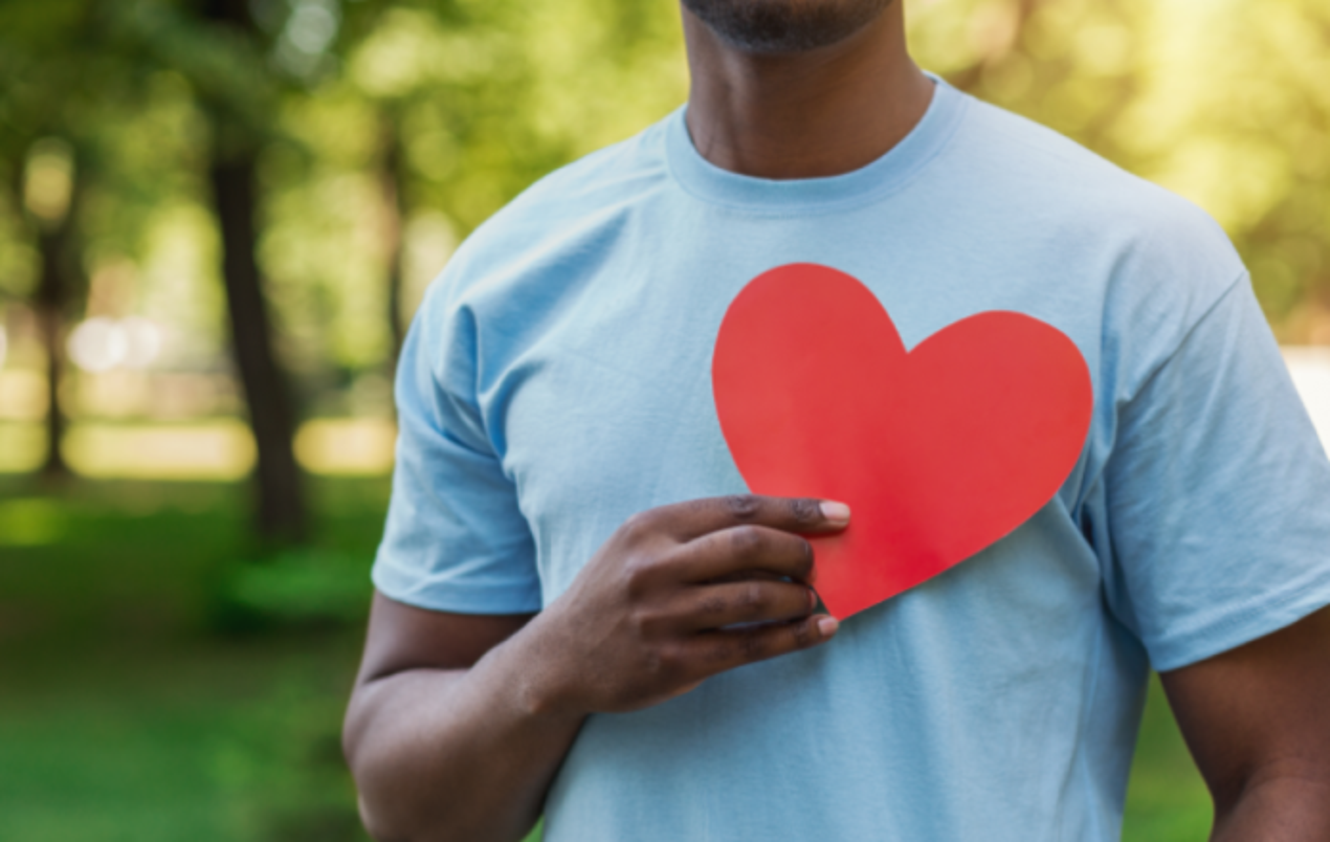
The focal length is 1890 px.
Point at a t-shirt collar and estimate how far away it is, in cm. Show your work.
Position in the image: (816, 190)
Edges: (682, 186), (950, 136)
Size in pixels = sqrt((950 - 682)^2 + (186 - 136)^2) = 273 px
Real size: about 14.9 cm
Depth = focal length * real size / size in pixels = 1890 * 14.9 / 273 = 103.2 cm
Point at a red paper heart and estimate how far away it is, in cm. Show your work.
Position in the image: (896, 425)
Edges: (712, 364), (1064, 479)
Size in pixels = sqrt((1064 - 712)^2 + (479 - 364)^2) = 370 px
Real size: about 19.4 cm
Depth = focal length * real size / size in pixels = 1890 * 19.4 / 370 = 99.1 cm
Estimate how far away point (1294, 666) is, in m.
0.971
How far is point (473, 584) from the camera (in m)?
1.117
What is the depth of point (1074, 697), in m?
0.985
